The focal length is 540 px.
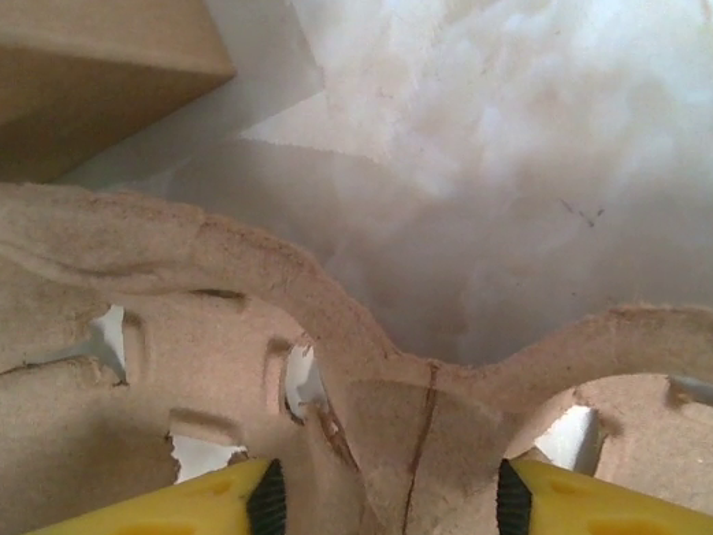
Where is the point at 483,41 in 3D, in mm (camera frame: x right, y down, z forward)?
(24, -43, 101)

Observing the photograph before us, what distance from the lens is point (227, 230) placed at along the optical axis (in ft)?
0.252

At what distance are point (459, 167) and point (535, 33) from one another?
0.028 metres

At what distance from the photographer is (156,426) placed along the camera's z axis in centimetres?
11.6

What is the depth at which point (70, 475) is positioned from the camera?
110 millimetres

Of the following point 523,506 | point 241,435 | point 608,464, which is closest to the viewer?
point 523,506

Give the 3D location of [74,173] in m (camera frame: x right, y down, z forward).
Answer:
(-0.068, -0.023, 0.134)

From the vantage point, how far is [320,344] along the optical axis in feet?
0.263

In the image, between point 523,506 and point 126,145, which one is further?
point 126,145

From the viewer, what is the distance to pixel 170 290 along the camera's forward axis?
0.300 ft

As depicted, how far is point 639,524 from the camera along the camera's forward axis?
0.067m

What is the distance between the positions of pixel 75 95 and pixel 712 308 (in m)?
0.121

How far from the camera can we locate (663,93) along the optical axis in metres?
0.095

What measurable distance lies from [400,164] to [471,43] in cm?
2.7

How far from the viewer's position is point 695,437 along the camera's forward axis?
0.290 feet

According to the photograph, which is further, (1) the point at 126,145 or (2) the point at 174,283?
(1) the point at 126,145

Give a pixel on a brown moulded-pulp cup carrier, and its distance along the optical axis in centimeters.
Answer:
(403,400), 8.2 centimeters
